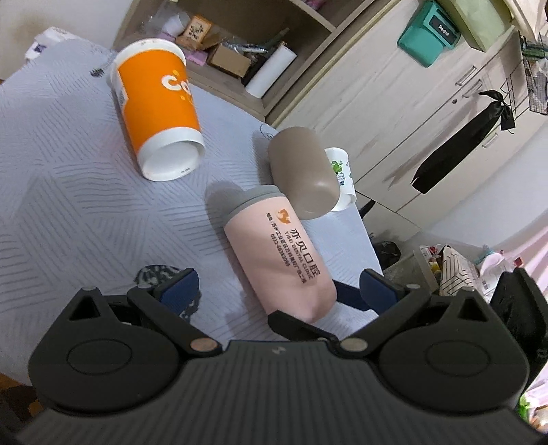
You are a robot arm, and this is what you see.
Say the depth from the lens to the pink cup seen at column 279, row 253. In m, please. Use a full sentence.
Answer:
The distance between the lens and the pink cup seen at column 279, row 253 is 0.187 m.
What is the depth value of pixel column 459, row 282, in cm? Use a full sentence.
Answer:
Pixel column 459, row 282 sits 56.6 cm from the camera.
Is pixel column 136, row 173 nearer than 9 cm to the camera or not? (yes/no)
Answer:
No
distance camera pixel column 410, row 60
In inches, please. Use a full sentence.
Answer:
Seen from the camera, pixel column 410, row 60 lies at a depth of 21.3 in.
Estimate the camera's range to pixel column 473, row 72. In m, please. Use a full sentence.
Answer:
The depth of pixel column 473, row 72 is 0.547 m.
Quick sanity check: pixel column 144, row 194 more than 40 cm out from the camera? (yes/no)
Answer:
No
